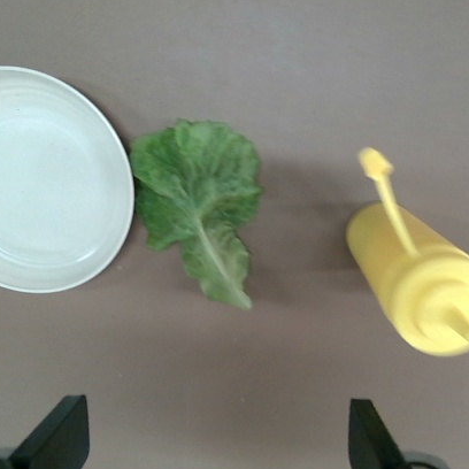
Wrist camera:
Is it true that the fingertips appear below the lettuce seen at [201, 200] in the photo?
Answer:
yep
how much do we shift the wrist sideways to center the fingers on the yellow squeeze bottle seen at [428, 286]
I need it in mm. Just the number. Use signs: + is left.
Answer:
-111
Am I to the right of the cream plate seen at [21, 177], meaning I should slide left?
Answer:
yep
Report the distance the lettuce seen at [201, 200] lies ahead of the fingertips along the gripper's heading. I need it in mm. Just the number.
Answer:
239
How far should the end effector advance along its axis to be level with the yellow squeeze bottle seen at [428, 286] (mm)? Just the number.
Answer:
90
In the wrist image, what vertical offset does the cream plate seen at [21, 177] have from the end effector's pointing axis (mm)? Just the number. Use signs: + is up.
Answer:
+95
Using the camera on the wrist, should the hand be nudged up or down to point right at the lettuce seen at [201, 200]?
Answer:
up
